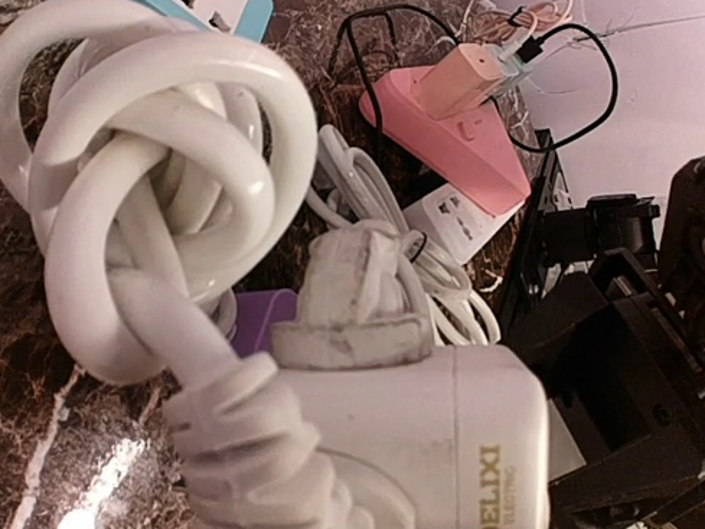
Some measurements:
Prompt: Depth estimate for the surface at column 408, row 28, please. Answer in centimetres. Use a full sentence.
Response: Measured from the camera, the surface at column 408, row 28 is 36.5 centimetres away.

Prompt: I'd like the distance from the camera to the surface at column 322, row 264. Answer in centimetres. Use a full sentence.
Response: The surface at column 322, row 264 has a depth from the camera of 9.4 centimetres.

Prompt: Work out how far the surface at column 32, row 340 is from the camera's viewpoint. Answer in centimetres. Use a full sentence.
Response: The surface at column 32, row 340 is at a depth of 14.1 centimetres.

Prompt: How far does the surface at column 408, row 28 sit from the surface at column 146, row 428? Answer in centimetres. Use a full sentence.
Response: Going straight from the surface at column 146, row 428 to the surface at column 408, row 28 covers 34.0 centimetres.

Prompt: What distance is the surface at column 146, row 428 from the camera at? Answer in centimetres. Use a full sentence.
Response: The surface at column 146, row 428 appears at a camera distance of 17.1 centimetres.

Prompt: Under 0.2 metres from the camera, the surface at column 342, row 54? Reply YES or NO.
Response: NO

